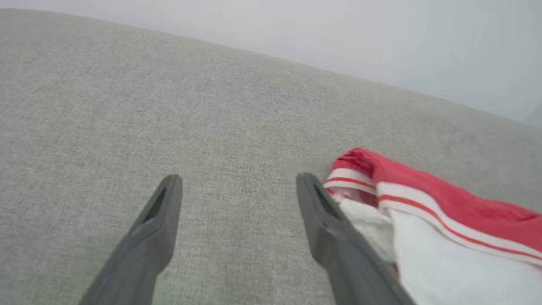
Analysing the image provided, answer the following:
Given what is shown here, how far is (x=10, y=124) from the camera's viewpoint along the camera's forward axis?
0.174m

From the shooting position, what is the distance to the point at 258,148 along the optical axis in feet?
0.670

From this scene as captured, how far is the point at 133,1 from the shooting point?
0.407m

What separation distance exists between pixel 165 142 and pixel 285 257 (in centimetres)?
10.6

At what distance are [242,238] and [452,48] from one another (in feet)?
1.937

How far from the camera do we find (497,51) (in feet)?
1.887

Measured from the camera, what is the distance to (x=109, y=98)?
0.210 metres

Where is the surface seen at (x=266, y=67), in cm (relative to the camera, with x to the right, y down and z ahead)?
(-0.5, -8.8, 29.2)

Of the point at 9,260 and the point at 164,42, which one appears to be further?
the point at 164,42

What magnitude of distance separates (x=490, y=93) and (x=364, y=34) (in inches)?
13.32

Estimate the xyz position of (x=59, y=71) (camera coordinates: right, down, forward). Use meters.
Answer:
(-0.179, -0.069, 0.222)

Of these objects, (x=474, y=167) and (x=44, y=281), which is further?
(x=474, y=167)

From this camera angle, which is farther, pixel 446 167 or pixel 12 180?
pixel 446 167

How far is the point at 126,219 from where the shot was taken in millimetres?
150

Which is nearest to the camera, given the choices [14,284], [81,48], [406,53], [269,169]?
[14,284]

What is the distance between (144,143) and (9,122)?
0.095 meters

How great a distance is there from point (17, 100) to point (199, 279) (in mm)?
189

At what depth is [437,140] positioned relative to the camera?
0.853ft

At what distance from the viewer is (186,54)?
28.0 centimetres

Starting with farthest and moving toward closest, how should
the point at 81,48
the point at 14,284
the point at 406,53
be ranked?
the point at 406,53
the point at 81,48
the point at 14,284

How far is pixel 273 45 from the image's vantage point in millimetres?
498

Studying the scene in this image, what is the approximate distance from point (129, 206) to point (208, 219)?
0.148 ft

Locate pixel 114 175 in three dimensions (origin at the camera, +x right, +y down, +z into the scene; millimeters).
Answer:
(-94, 14, 166)
